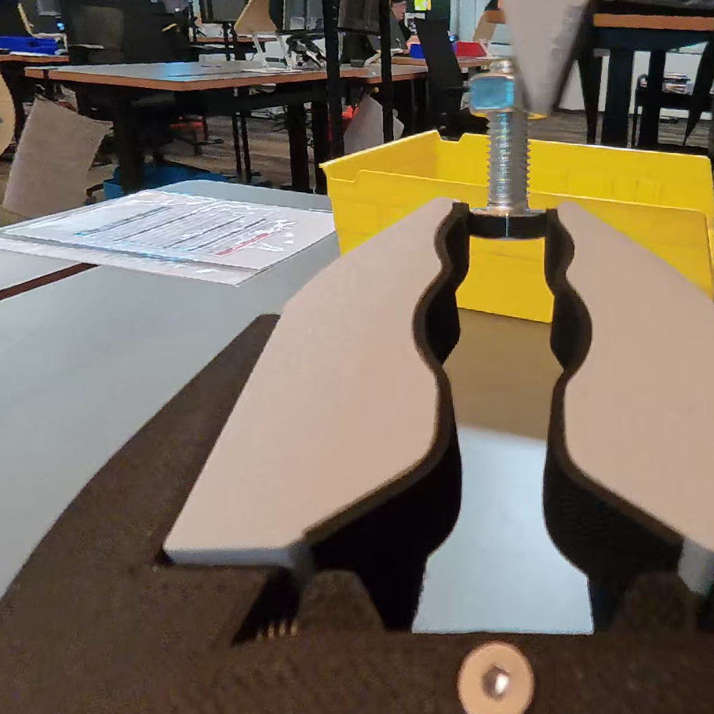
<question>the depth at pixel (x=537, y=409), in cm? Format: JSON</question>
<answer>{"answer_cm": 35.8}</answer>
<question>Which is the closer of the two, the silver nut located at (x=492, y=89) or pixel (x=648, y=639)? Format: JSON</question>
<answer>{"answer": "pixel (x=648, y=639)"}</answer>
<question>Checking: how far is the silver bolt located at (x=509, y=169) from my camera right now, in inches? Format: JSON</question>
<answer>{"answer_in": 4.9}</answer>
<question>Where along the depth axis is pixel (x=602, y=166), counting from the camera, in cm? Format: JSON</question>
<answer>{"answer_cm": 53.7}</answer>
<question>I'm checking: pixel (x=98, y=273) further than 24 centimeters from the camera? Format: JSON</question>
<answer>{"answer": true}</answer>
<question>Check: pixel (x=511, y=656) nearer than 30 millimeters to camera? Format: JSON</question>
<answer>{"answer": false}</answer>
